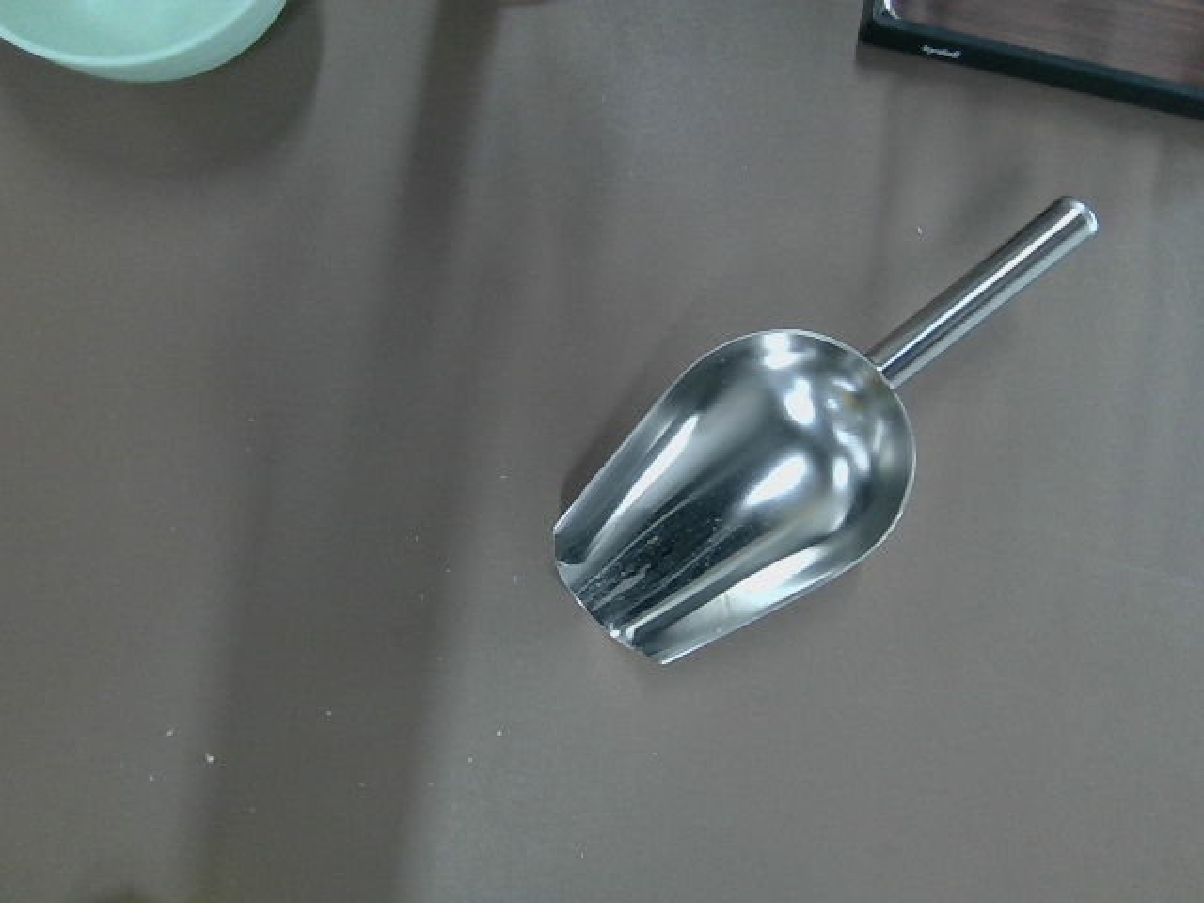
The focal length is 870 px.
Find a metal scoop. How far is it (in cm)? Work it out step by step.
Position in the image: (751, 490)
Endpoints: (607, 633), (971, 269)
Size in the image = √((971 - 607)² + (633 - 269)²) = 515 px
Real size ≈ 19.8 cm
Depth = focal length · real size / size in the image = 870 · 19.8 / 515 = 33.4 cm
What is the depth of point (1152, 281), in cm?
36.9
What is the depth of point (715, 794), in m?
0.361
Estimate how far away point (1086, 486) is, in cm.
36.7
